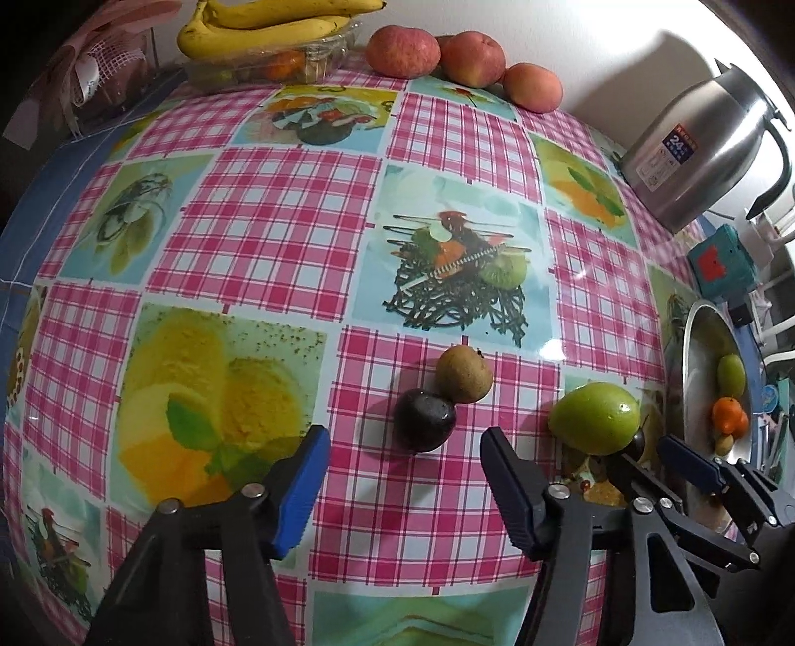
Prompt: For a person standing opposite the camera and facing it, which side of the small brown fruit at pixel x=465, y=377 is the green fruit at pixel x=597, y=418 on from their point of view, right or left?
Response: Left

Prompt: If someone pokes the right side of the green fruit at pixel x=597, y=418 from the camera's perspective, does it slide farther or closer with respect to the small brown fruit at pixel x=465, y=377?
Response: Closer

